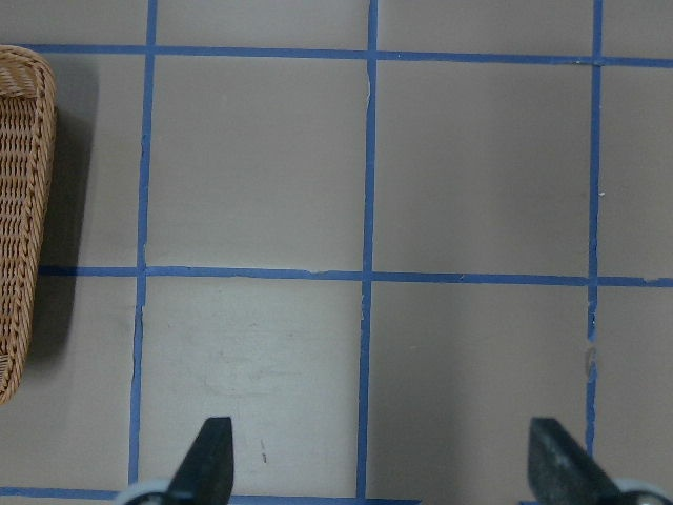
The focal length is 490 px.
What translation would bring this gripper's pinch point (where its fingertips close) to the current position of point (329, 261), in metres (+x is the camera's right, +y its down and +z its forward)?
(-0.024, -0.048, 0.362)

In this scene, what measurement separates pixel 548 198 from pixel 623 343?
174 mm

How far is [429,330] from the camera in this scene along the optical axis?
519 mm

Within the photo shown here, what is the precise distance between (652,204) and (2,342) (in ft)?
2.318

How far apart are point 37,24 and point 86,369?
1.251 ft

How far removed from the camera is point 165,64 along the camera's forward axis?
53.0 cm

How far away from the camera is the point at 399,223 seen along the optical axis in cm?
52.3

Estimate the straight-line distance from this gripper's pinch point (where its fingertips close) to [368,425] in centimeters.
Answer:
37.7

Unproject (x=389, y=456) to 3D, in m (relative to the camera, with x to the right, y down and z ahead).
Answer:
(0.051, 0.216, 0.514)

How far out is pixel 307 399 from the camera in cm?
51.7

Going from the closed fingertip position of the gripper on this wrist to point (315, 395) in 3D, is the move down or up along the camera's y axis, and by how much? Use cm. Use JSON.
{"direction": "down", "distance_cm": 9.4}

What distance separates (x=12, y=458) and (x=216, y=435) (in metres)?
0.523

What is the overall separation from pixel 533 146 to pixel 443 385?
0.901 feet

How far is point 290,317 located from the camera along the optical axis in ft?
1.706

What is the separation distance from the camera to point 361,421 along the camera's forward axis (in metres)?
0.516

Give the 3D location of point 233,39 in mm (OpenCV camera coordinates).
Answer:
(-117, -232, 531)

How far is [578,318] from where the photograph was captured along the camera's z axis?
1.704 ft

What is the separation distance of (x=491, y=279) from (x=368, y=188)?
16.4 centimetres

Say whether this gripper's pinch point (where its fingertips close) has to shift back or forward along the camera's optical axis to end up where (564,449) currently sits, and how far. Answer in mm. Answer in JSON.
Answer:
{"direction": "back", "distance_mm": 36}

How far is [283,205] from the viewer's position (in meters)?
0.524

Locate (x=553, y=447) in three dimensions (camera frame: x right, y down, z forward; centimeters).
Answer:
(5.6, 5.2, 12.8)

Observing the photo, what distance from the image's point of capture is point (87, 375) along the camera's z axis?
51.8 cm
